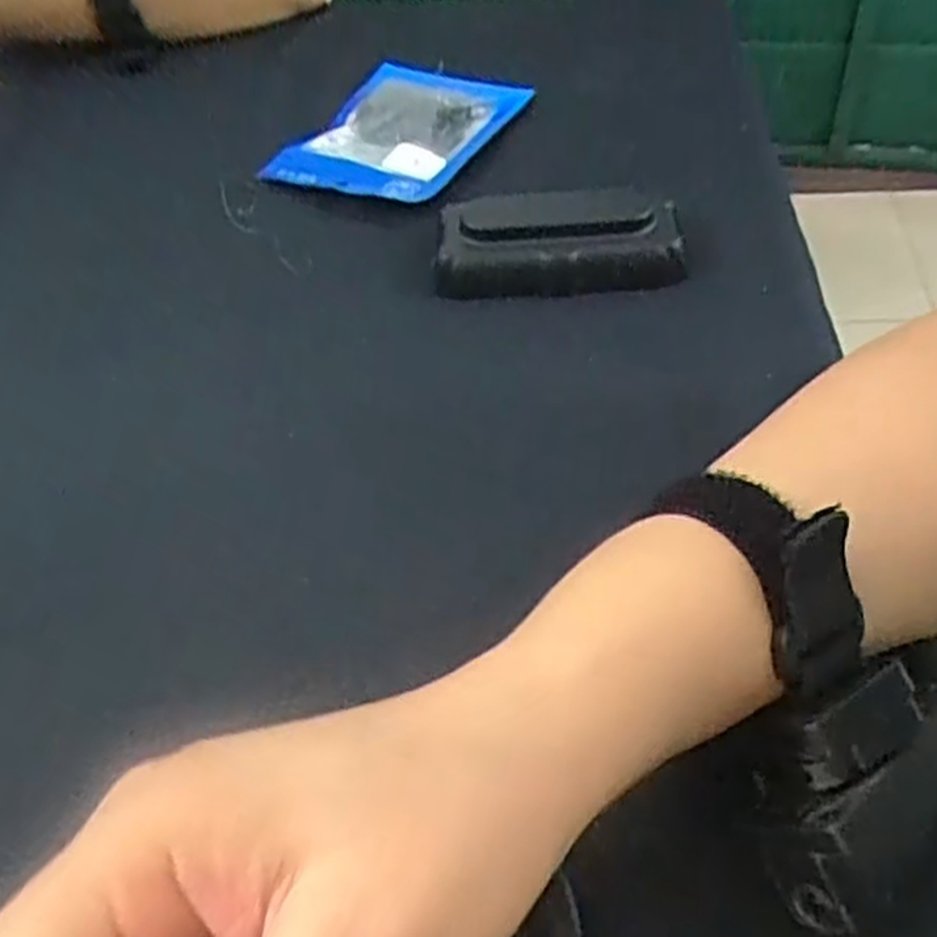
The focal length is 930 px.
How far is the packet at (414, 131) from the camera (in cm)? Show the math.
Edges: (259, 176), (534, 91)
True size ≈ 16.0 cm
Apparent size = √((534 - 259)² + (176 - 91)²) = 288 px
Depth = focal length × true size / apparent size = 930 × 16.0 / 288 = 51.7 cm
